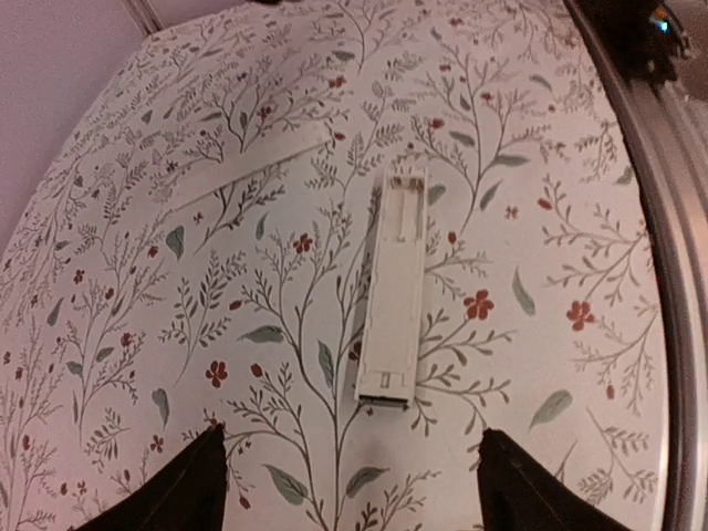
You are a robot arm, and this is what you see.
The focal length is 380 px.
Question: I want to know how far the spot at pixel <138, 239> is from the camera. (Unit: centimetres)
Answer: About 30.0 cm.

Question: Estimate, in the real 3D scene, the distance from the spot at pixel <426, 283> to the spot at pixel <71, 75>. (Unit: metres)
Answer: About 0.645 m.

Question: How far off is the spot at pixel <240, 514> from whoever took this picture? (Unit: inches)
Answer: About 7.1 in.

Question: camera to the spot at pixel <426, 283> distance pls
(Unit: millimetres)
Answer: About 224 mm.

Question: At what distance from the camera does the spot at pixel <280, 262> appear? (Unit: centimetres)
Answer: About 25.4 cm.

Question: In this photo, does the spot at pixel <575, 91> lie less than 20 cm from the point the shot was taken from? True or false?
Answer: False.

